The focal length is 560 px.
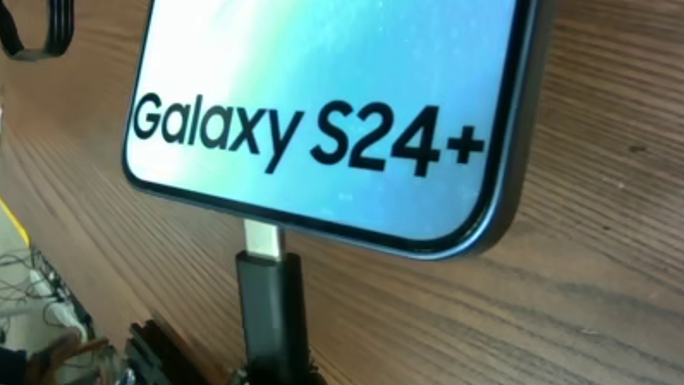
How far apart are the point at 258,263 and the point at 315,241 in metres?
0.246

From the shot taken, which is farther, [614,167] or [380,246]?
[614,167]

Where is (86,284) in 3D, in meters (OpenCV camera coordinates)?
(-0.258, 0.093, 0.542)

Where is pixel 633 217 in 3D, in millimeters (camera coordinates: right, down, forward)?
(110, 10, 222)

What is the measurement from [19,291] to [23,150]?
9.152 ft

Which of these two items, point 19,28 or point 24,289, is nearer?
point 19,28

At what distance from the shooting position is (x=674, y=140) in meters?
0.213

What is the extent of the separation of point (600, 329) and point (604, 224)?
0.137 ft

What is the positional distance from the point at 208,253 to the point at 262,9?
33.8cm

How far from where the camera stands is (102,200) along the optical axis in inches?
20.35

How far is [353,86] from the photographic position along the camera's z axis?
0.242 ft

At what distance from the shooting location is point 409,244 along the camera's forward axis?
6.7 centimetres

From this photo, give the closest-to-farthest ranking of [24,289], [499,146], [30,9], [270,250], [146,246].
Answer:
[499,146] → [270,250] → [146,246] → [30,9] → [24,289]

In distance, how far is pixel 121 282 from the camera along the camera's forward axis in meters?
0.492

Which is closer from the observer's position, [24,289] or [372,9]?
[372,9]

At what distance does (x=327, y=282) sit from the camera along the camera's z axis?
32.7 cm

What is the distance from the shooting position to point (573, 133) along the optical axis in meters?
0.236

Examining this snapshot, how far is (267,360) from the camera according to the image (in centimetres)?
8.8

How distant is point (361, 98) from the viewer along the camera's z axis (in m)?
0.073

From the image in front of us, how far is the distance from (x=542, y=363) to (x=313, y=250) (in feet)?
0.463

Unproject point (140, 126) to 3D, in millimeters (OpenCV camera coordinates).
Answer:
(-37, -12, 98)

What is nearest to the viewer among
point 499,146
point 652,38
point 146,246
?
point 499,146

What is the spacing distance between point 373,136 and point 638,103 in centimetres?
18.6
